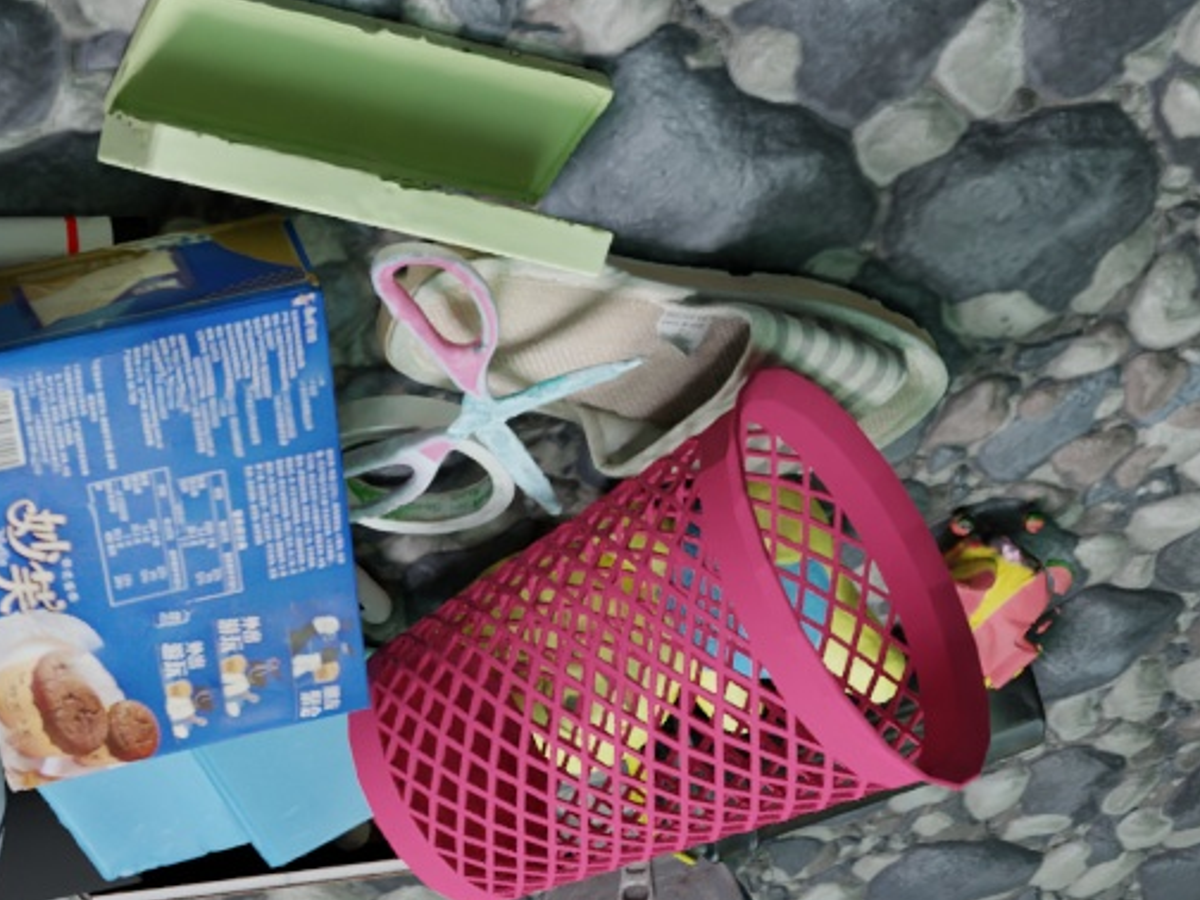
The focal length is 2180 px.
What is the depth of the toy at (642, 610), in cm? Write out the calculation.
Opposite edges: (390, 647), (961, 644)
True size parallel to the image plane: about 27.9 cm
Apparent size = sqrt((961 - 390)^2 + (647 - 644)^2) = 571 px
Distance = focal length * true size / apparent size = 2180 * 27.9 / 571 = 106.5 cm
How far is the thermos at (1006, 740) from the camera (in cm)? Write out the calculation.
Opposite edges: (689, 857), (1034, 674)
True size parallel to the image plane: about 21.3 cm
Apparent size = sqrt((1034 - 689)^2 + (857 - 674)^2) = 391 px
Distance = focal length * true size / apparent size = 2180 * 21.3 / 391 = 118.8 cm
